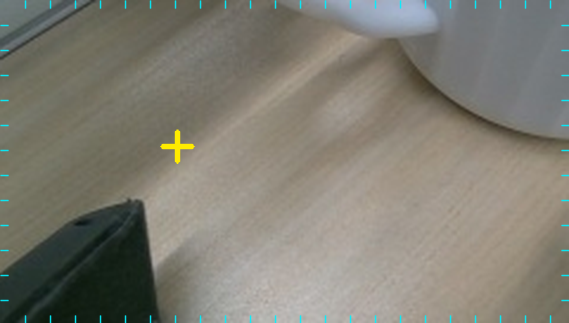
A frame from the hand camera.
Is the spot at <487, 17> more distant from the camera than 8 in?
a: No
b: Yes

a: No

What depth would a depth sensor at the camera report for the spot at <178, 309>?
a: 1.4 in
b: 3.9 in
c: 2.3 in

b: 3.9 in

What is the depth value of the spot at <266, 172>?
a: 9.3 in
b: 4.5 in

b: 4.5 in

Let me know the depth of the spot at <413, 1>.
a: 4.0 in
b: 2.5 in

a: 4.0 in

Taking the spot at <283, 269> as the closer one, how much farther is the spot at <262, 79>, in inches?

1.0 in

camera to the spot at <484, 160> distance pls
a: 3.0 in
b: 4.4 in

b: 4.4 in

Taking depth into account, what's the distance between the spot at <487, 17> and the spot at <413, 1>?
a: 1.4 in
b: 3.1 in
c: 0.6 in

c: 0.6 in

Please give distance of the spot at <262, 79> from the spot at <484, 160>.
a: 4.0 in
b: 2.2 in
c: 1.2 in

b: 2.2 in

